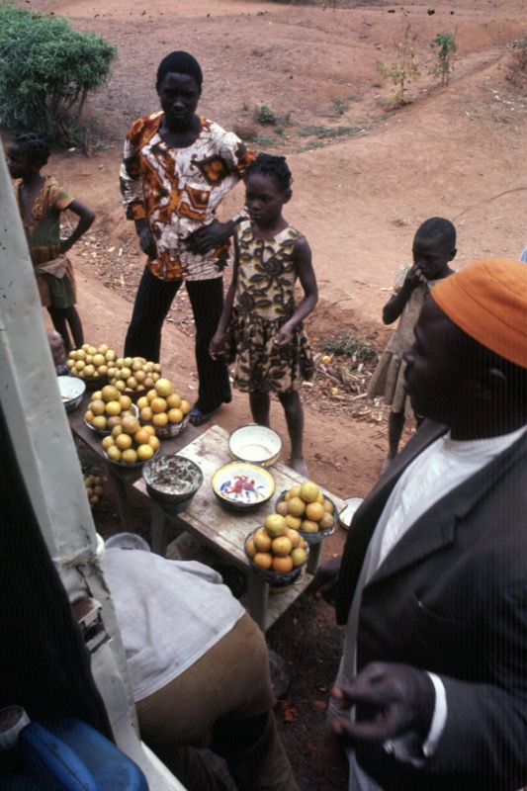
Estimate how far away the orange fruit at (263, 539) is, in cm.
271.1
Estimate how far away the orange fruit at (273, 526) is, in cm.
268.8
